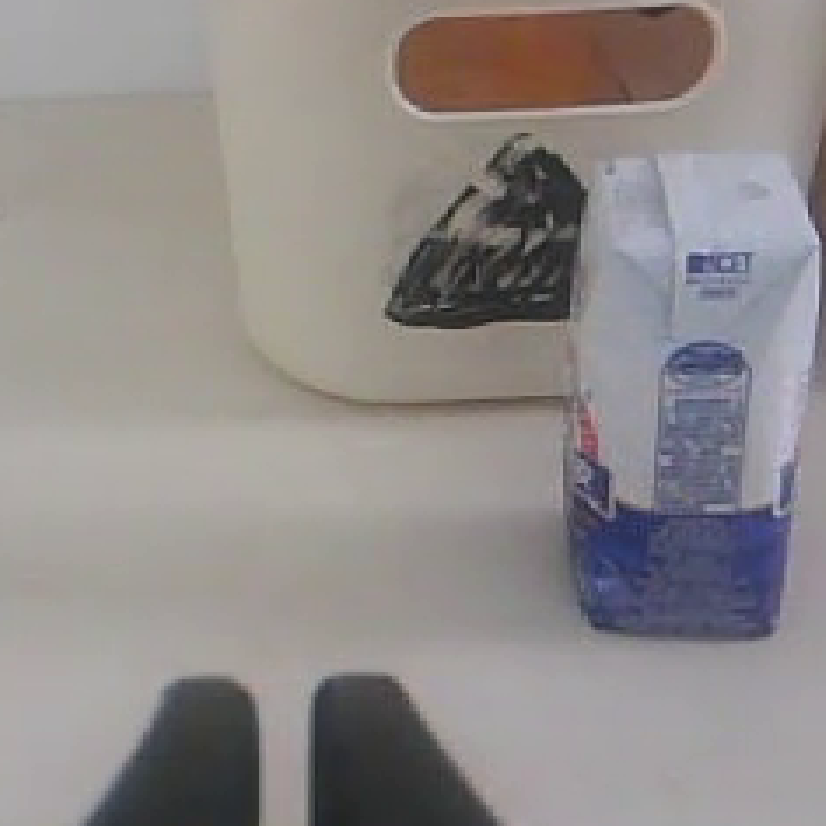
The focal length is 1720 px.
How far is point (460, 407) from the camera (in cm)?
48.9
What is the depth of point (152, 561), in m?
0.435
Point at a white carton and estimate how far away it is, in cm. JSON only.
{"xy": [698, 253], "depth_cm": 34.6}
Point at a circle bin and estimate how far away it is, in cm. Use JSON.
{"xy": [404, 215], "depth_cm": 44.5}
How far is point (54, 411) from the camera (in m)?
0.497
